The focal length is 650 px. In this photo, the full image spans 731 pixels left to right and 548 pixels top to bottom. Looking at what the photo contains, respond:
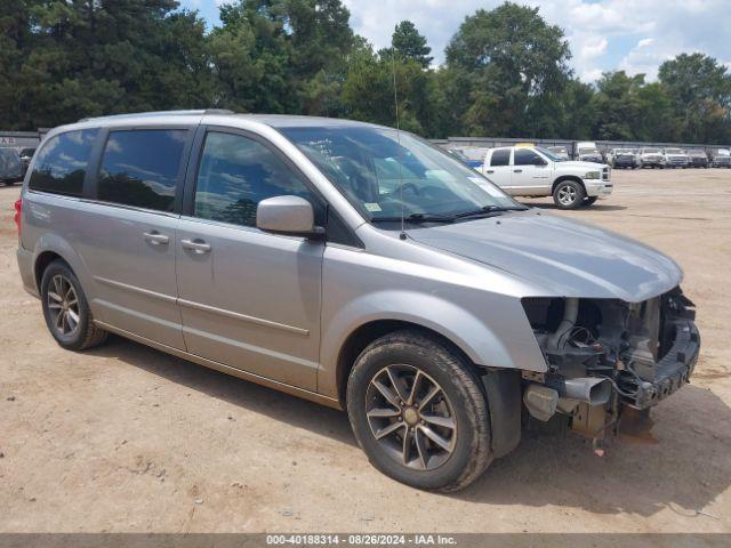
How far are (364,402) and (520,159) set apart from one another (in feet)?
53.0

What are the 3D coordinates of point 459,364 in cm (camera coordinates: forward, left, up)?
(299, -43, -42)

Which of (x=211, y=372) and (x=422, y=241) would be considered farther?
(x=211, y=372)

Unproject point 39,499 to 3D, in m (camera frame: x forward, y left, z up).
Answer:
(3.15, 1.57, -1.09)

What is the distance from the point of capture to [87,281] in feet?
15.6

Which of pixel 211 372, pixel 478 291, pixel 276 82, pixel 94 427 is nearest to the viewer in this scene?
pixel 478 291

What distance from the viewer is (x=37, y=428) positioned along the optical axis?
388 centimetres

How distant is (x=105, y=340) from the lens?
526cm

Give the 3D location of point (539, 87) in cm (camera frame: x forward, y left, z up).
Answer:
(7931, -2113, 2266)

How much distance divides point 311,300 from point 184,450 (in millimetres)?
1120

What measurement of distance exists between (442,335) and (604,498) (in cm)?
114

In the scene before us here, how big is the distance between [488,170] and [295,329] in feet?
53.1

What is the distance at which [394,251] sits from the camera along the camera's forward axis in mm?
3170

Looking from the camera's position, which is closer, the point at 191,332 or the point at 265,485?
the point at 265,485

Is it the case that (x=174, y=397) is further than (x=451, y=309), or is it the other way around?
(x=174, y=397)

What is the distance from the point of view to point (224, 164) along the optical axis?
12.9 feet

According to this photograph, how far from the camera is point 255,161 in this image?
149 inches

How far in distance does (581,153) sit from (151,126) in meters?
44.9

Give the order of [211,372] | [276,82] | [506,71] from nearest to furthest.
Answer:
[211,372], [276,82], [506,71]

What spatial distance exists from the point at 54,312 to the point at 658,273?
4.47 meters

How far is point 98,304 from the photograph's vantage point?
474 centimetres

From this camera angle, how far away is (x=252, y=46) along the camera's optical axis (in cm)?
5572

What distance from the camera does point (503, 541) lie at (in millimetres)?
2812
